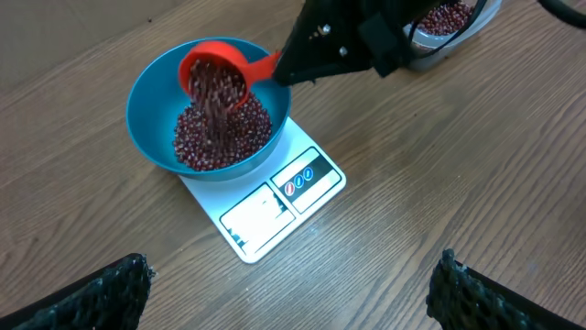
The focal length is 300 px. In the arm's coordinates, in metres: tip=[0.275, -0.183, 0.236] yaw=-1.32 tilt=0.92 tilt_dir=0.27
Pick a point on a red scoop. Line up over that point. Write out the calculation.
Red scoop: at (215, 74)
Where the gripper would land: (296, 301)
Gap right in the picture ≈ -0.073 m
Gap up in the picture ≈ 0.178 m
Picture right, in the arm's axes = (cos(yaw), sin(yaw)) = (cos(-1.32), sin(-1.32)) = (0.248, -0.969)
Picture up, in the arm's axes = (-sin(yaw), cos(yaw)) = (0.969, 0.248)
Move = gap right × picture right + gap up × picture up = -0.073 × (0.248, -0.969) + 0.178 × (0.969, 0.248) = (0.154, 0.115) m
New position = tip + move = (0.275, -0.183) + (0.154, 0.115) = (0.429, -0.068) m
Length of the move = √(0.154² + 0.115²) = 0.192 m
Lined up to begin with (within 0.02 m)? 0.192 ≥ 0.02, so no
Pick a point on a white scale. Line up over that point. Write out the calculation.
White scale: at (274, 206)
Where the gripper would land: (296, 301)
Gap right in the picture ≈ -0.026 m
Gap up in the picture ≈ 0.097 m
Picture right, in the arm's axes = (cos(yaw), sin(yaw)) = (cos(-1.32), sin(-1.32)) = (0.248, -0.969)
Picture up, in the arm's axes = (-sin(yaw), cos(yaw)) = (0.969, 0.248)
Move = gap right × picture right + gap up × picture up = -0.026 × (0.248, -0.969) + 0.097 × (0.969, 0.248) = (0.088, 0.049) m
New position = tip + move = (0.275, -0.183) + (0.088, 0.049) = (0.363, -0.134) m
Length of the move = √(0.088² + 0.049²) = 0.101 m
Lined up to begin with (within 0.02 m)? 0.101 ≥ 0.02, so no
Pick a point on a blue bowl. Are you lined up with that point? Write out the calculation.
Blue bowl: at (150, 101)
Where the gripper would land: (296, 301)
Gap right in the picture ≈ -0.162 m
Gap up in the picture ≈ 0.195 m
Picture right, in the arm's axes = (cos(yaw), sin(yaw)) = (cos(-1.32), sin(-1.32)) = (0.248, -0.969)
Picture up, in the arm's axes = (-sin(yaw), cos(yaw)) = (0.969, 0.248)
Move = gap right × picture right + gap up × picture up = -0.162 × (0.248, -0.969) + 0.195 × (0.969, 0.248) = (0.149, 0.205) m
New position = tip + move = (0.275, -0.183) + (0.149, 0.205) = (0.424, 0.022) m
Length of the move = √(0.149² + 0.205²) = 0.253 m
Lined up (within 0.02 m)? 0.253 ≥ 0.02, so no
